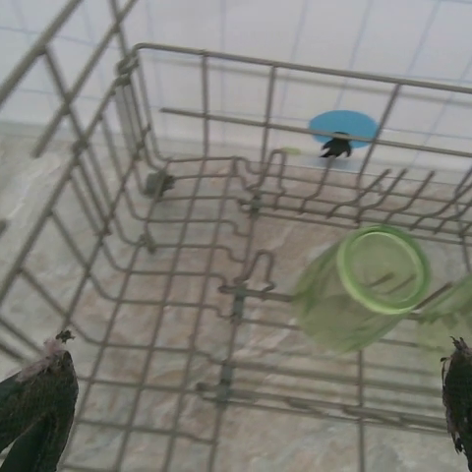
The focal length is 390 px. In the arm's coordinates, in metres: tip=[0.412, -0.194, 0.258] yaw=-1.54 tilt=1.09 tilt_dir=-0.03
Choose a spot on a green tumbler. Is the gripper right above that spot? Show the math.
Green tumbler: pixel (357, 290)
Where the gripper would land: (229, 463)
Error right in the image ≈ 0.075 m
Error up in the image ≈ 0.086 m
Image right, in the arm's axes = (cos(yaw), sin(yaw)) = (cos(-1.54), sin(-1.54)) = (0.031, -1.000)
Image up, in the arm's axes = (-sin(yaw), cos(yaw)) = (1.000, 0.031)
Move = error right × image right + error up × image up = 0.075 × (0.031, -1.000) + 0.086 × (1.000, 0.031) = (0.088, -0.072) m
New position = tip + move = (0.412, -0.194) + (0.088, -0.072) = (0.500, -0.266) m
Length of the move = √(0.088² + (-0.072)²) = 0.114 m
Lined up (within 0.02 m)? 0.114 ≥ 0.02, so no
